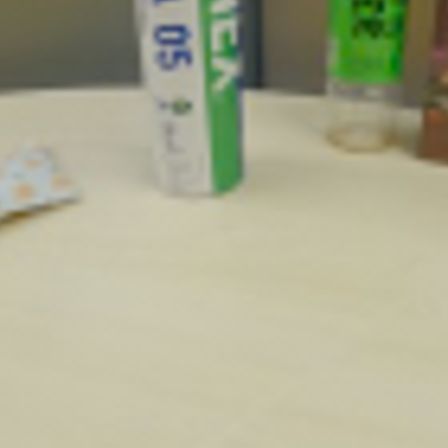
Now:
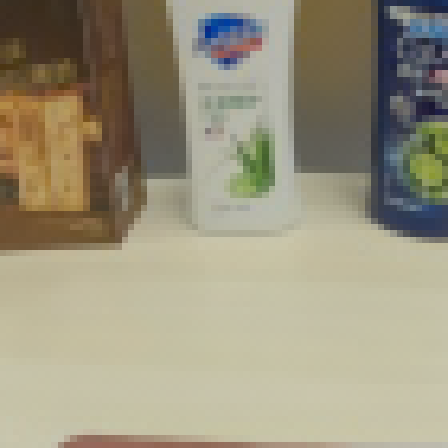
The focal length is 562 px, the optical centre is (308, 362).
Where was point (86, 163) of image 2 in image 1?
out of view
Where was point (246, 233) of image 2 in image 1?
out of view
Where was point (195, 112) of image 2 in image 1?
out of view
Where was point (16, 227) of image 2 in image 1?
out of view
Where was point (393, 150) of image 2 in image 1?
out of view
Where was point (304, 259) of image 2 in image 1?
out of view
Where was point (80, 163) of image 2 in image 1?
out of view
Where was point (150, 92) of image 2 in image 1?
out of view
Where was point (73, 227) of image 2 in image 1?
out of view
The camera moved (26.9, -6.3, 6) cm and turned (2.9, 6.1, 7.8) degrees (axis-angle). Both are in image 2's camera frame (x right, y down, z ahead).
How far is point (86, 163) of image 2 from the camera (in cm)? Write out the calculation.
Match in image 1: out of view, so can't triangulate
Depth by eye: about 33.0 cm
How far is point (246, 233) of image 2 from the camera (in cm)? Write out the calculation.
Match in image 1: out of view, so can't triangulate
Depth by eye: about 38.0 cm
